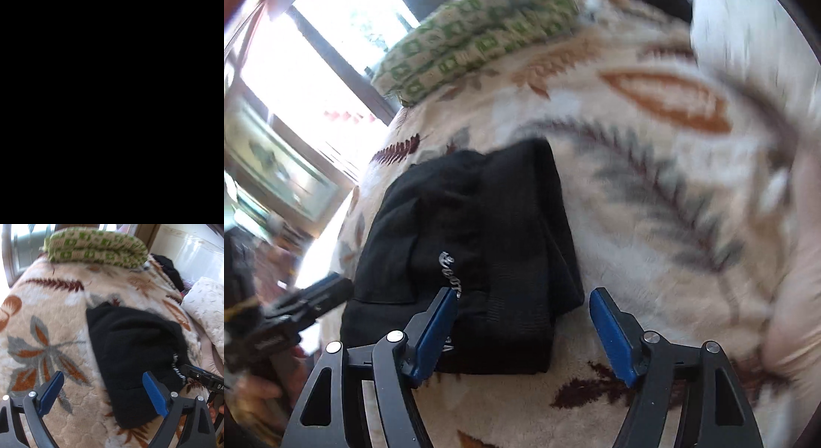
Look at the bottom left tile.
At what distance from the camera does the leaf-patterned bed blanket seen at (35,327) appear? In centimeters, please. Reply in plain English.
Answer: The leaf-patterned bed blanket seen at (35,327) has a depth from the camera of 15.3 centimetres.
does the spot at pixel (60,393) sit further than 20 centimetres away from the lens
Return a boolean.
Answer: false
Along the viewing direction, how far away is the spot at pixel (152,278)? In centimeters, please. Reply in plain English.
Answer: Along the camera's viewing axis, the spot at pixel (152,278) is 44.8 centimetres out.
